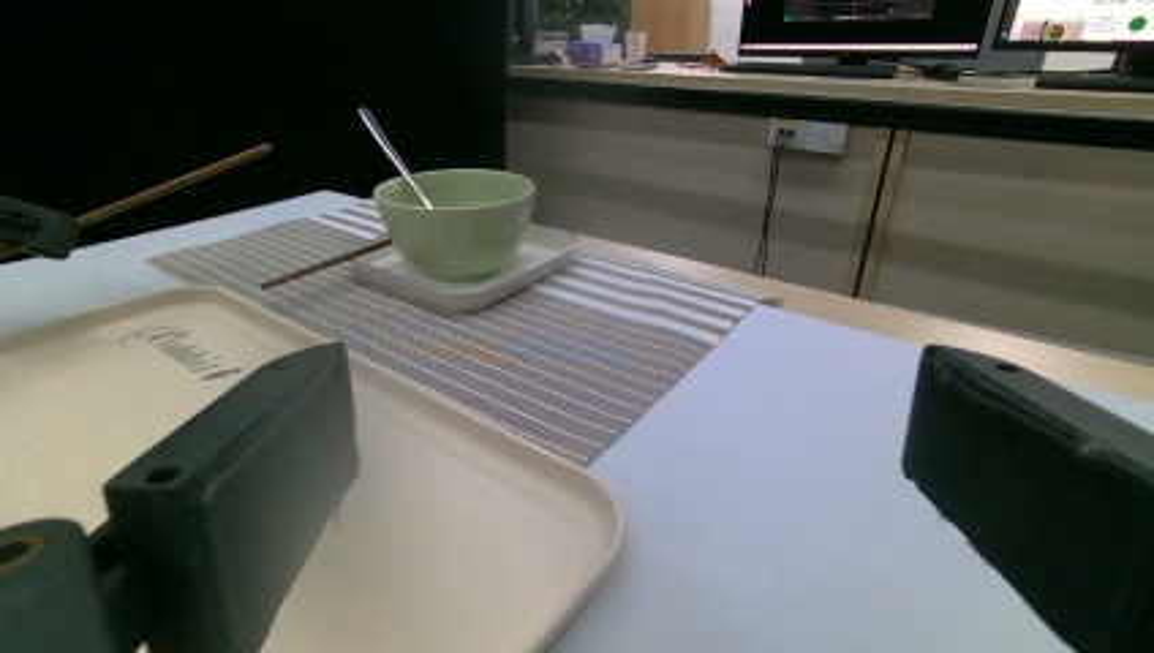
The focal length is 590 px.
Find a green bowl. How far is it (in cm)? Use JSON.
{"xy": [458, 238], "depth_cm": 41.4}
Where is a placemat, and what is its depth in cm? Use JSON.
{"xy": [559, 360], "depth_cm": 35.4}
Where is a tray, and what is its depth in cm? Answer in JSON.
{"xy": [464, 556], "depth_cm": 22.0}
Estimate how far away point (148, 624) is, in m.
0.057
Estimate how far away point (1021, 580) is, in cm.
7.3
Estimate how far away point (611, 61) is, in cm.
202.2
